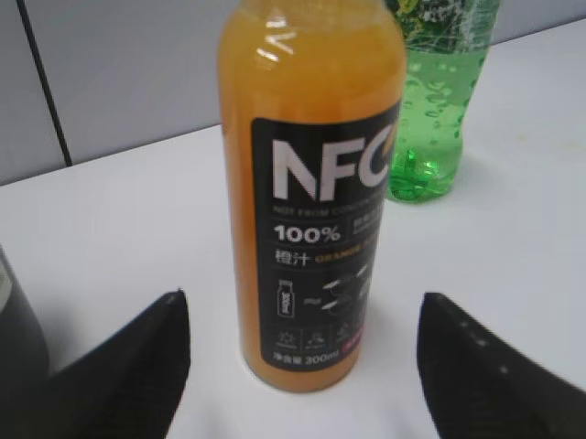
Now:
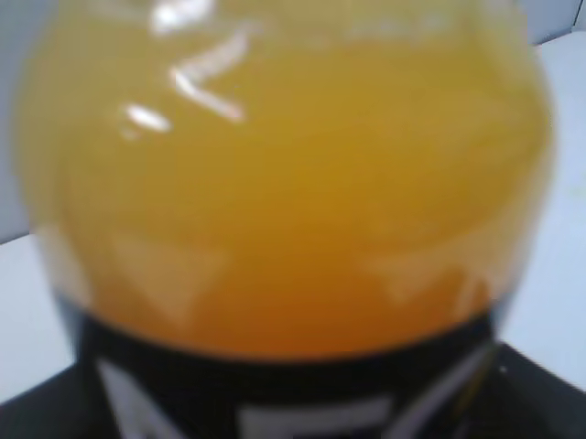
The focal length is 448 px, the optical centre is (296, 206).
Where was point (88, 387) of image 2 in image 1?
on the gripper
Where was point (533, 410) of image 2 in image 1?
on the gripper
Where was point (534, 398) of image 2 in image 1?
on the gripper
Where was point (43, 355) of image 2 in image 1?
[158, 220]
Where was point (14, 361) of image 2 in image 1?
[140, 222]
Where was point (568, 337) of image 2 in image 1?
[520, 241]
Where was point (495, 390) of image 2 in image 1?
on the gripper
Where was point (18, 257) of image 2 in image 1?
[134, 161]
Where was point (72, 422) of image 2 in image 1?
on the gripper
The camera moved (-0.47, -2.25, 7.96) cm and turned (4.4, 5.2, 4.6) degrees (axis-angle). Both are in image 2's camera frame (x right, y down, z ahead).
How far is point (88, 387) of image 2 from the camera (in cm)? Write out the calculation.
Same point in image 1: it moves with the camera, so can't triangulate
Depth by eye ~ 7.5 cm
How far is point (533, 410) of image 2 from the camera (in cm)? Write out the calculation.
Same point in image 1: it moves with the camera, so can't triangulate
Depth by eye ~ 6.8 cm
